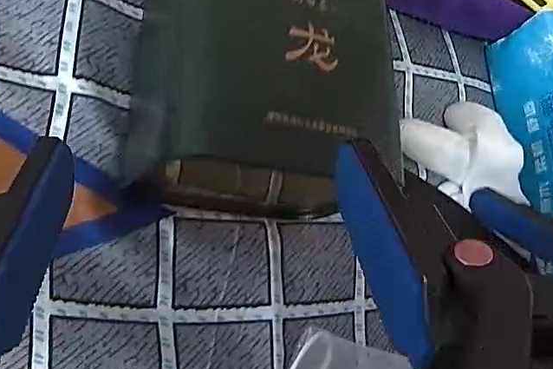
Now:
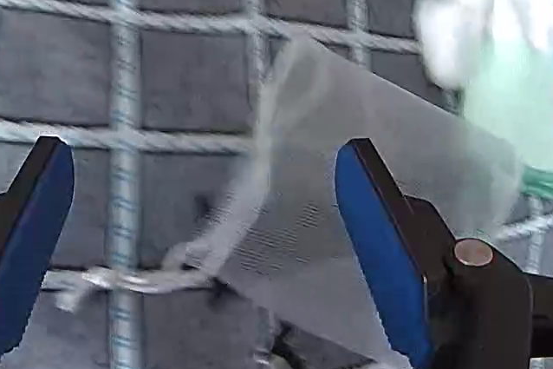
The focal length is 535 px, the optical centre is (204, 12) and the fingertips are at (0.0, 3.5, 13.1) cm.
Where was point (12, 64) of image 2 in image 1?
[67, 368]
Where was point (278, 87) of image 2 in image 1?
[293, 367]
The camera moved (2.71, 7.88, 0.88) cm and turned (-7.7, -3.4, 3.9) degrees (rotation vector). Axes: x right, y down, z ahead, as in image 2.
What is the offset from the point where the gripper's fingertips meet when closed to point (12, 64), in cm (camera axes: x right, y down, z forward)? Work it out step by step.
Match in image 1: (67, 368)
Lens distortion: too large to triangulate
Estimated depth: about 14.2 cm
Right of the camera: about -5.4 cm
Down from the camera: about 1.5 cm
Offset = (right, down, depth) - fingertips = (-5.4, 1.5, 14.2) - (0.0, 3.5, 13.1) = (-5.4, -2.0, 1.1) cm
Would the fingertips close on that exact spot? no
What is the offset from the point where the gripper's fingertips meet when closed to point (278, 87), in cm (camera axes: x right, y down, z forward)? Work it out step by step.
Match in image 1: (293, 367)
Lens distortion: too large to triangulate
Estimated depth: about 16.9 cm
Right of the camera = (x - centre x) * depth / focal length = (278 - 204) * 16.9 / 535 = 2.3 cm
Down from the camera = (y - centre y) * depth / focal length = (87 - 12) * 16.9 / 535 = 2.4 cm
Offset = (right, down, depth) - fingertips = (2.3, 2.4, 16.9) - (0.0, 3.5, 13.1) = (2.3, -1.1, 3.8) cm
Would the fingertips close on that exact spot? no
